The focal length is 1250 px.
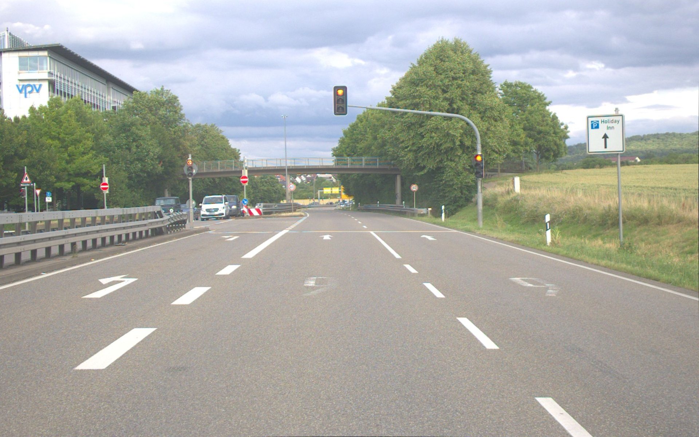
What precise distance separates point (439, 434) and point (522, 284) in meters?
12.9

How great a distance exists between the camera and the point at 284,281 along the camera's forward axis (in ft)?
69.2

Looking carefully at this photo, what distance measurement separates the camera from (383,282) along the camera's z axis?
20894 mm

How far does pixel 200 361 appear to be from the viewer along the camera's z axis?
11220mm

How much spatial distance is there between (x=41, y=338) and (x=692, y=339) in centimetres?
681

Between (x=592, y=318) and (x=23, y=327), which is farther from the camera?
(x=592, y=318)

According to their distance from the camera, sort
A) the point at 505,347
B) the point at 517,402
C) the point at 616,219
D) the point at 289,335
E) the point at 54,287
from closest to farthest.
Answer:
the point at 517,402, the point at 505,347, the point at 289,335, the point at 54,287, the point at 616,219

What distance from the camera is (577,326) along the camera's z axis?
14299mm

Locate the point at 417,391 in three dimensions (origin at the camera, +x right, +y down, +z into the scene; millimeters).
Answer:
(542, 1353, 9592)

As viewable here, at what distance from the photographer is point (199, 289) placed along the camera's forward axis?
19.4m

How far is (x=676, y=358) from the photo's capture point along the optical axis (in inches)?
452

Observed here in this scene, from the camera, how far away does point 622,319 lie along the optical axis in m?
15.1

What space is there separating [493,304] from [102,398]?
8594mm

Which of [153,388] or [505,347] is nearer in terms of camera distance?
[153,388]

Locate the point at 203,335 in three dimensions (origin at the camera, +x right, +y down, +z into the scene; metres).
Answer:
(-1.52, 1.28, 13.21)

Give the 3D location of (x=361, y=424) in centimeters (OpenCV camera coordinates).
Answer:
(9, 137, 815)

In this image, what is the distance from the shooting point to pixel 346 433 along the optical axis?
7.85 meters

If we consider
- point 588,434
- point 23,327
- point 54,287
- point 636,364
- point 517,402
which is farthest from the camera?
point 54,287

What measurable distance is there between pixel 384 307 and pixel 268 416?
8233 millimetres

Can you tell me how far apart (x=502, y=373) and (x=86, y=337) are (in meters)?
4.81

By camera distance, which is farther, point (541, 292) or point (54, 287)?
point (54, 287)

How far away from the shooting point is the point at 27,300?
17.7 metres

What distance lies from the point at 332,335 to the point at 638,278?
10.5m
